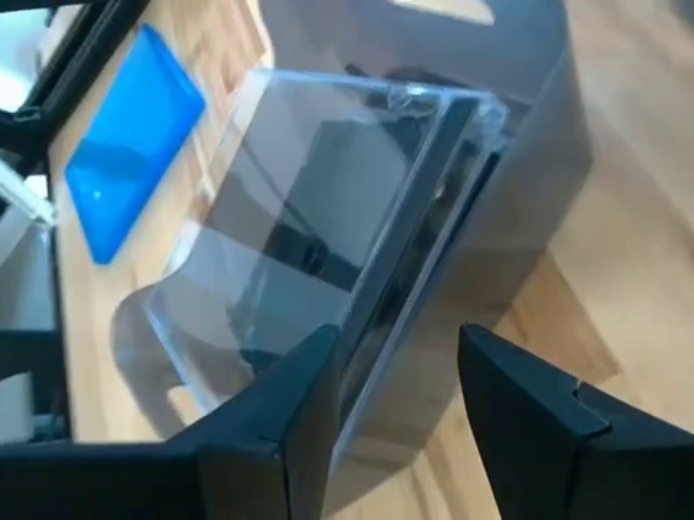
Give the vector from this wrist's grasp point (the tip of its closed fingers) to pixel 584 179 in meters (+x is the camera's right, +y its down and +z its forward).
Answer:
(0.078, -0.050, 0.068)

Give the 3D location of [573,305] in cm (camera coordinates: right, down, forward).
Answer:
(8.4, 1.7, 17.2)

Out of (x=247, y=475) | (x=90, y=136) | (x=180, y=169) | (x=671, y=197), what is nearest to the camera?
(x=247, y=475)

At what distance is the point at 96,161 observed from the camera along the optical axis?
1.428 feet

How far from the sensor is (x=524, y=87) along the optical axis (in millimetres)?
199

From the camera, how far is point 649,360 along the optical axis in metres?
0.154

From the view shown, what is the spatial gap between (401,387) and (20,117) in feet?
1.720

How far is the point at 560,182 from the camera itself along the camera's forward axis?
0.183 meters

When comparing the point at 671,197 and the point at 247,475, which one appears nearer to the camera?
the point at 247,475

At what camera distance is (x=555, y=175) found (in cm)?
18.4

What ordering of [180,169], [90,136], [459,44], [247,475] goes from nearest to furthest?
[247,475] < [459,44] < [180,169] < [90,136]

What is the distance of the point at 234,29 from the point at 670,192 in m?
0.306

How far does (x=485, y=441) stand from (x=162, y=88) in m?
0.385

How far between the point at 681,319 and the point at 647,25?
110mm

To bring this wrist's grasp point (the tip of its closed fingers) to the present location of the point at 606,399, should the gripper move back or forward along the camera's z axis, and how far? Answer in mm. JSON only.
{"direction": "back", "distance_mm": 42}

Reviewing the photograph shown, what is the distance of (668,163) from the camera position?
0.523 ft

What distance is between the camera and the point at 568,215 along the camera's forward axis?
7.02 inches

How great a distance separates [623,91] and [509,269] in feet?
0.260

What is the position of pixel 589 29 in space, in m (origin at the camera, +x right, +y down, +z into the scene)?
(0.098, -0.093, 0.185)

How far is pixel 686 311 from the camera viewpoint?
149mm

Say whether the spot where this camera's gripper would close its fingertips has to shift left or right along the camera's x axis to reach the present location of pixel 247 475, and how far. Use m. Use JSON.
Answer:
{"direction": "left", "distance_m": 0.023}

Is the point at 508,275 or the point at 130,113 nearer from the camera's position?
the point at 508,275

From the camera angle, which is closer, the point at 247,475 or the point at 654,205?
the point at 247,475

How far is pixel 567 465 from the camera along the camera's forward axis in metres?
0.060

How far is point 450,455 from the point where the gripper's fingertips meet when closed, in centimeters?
10.8

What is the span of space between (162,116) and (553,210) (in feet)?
1.028

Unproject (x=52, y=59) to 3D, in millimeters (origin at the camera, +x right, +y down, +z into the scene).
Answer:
(-312, -212, 501)
